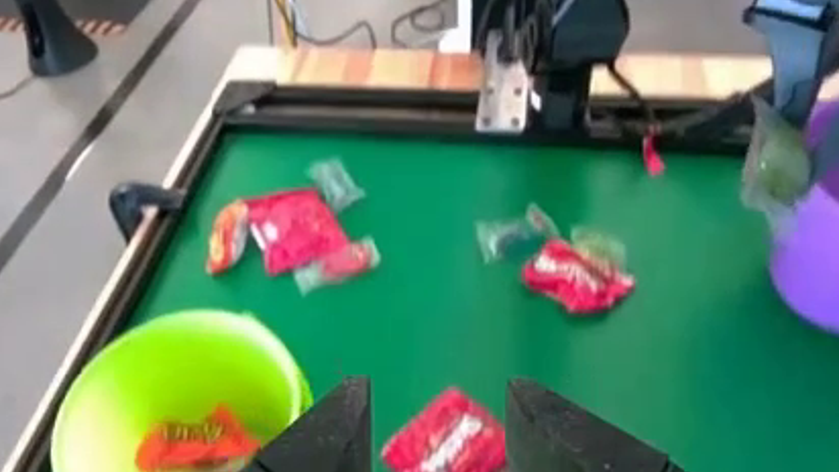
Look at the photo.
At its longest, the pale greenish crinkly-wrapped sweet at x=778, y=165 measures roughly 0.040 metres.
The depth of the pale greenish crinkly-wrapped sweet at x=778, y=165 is 0.257 metres.
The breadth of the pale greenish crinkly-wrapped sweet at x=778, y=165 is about 0.026 metres.
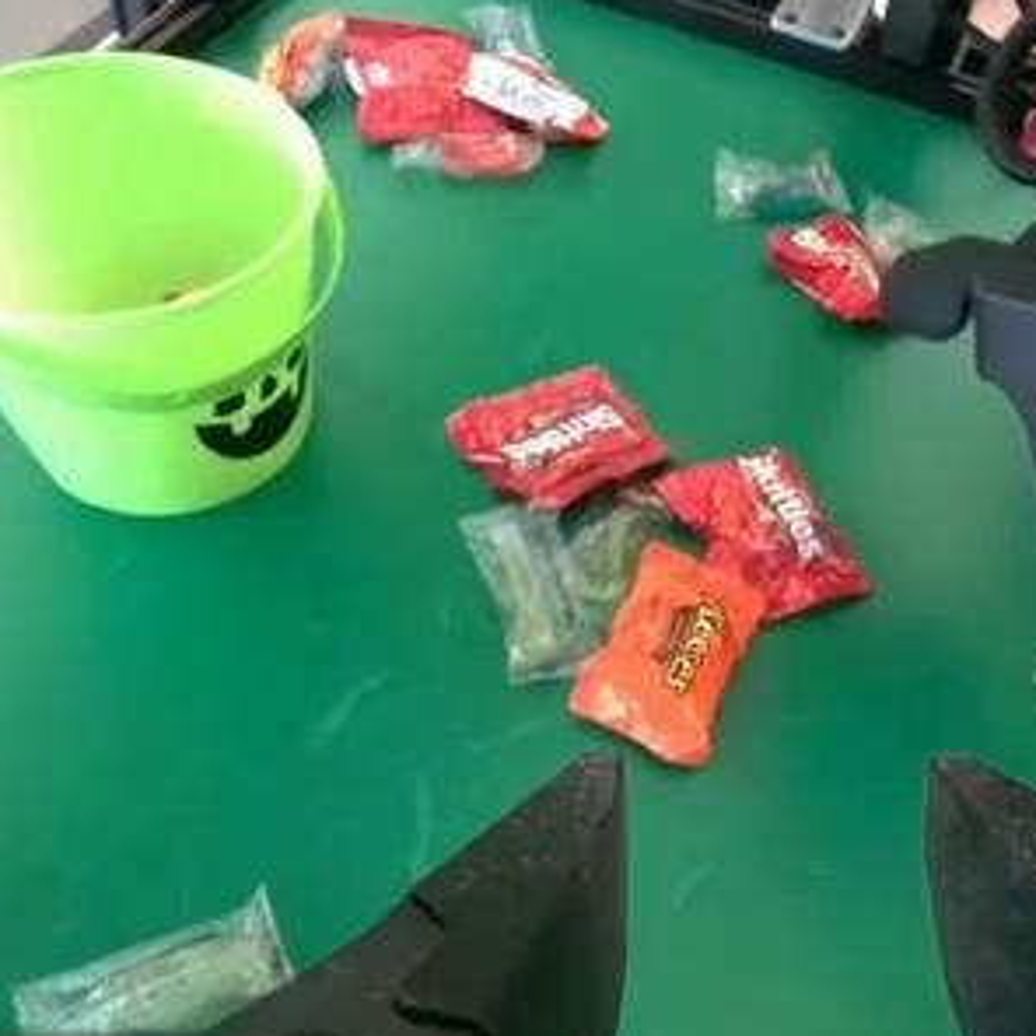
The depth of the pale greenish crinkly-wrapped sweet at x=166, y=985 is 0.344 metres.
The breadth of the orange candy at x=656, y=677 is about 0.049 metres.
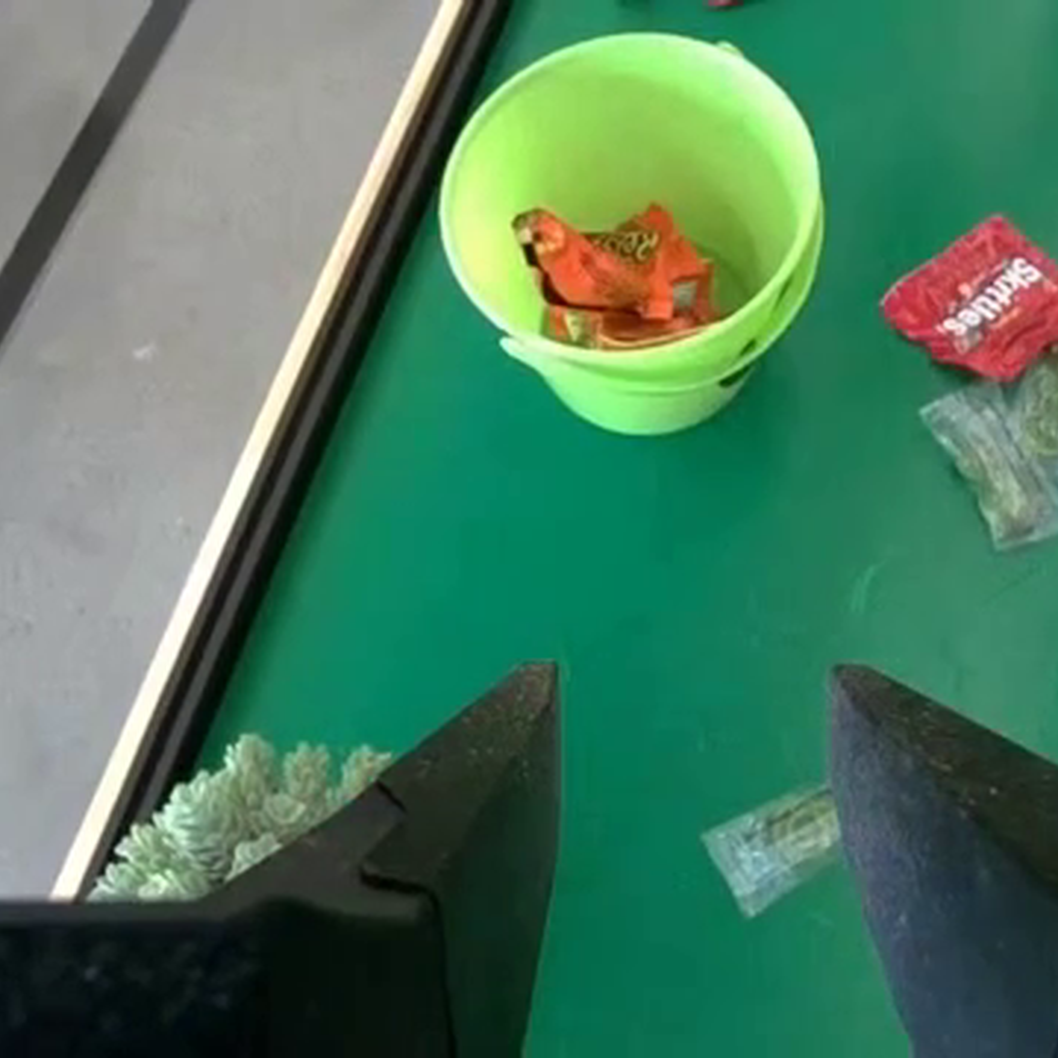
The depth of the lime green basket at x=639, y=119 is 0.418 metres.
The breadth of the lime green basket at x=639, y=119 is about 0.153 metres.
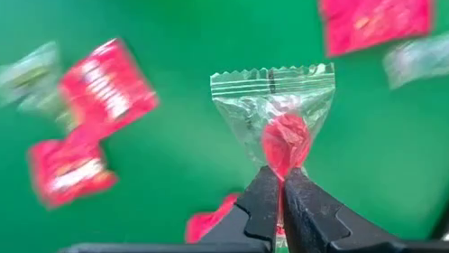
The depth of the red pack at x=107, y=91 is 0.290 metres.
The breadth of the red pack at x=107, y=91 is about 0.082 metres.
